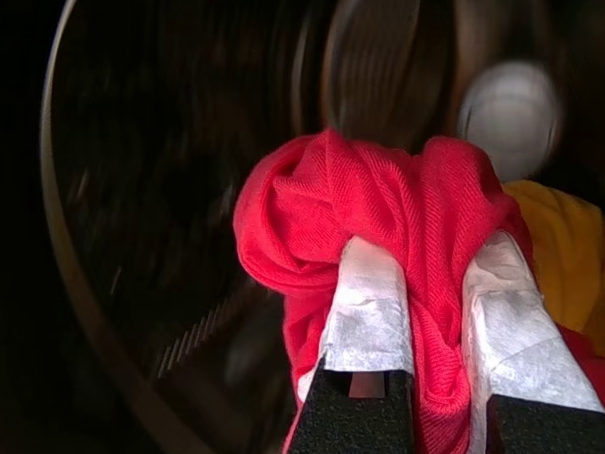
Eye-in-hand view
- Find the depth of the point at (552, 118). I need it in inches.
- approximately 21.6 inches
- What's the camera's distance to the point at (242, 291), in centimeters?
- approximately 51.1 centimeters
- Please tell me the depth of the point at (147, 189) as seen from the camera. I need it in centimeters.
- approximately 42.8 centimeters
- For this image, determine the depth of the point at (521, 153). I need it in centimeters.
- approximately 57.1 centimeters
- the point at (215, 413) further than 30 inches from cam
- nope
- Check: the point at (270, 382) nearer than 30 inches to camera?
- yep
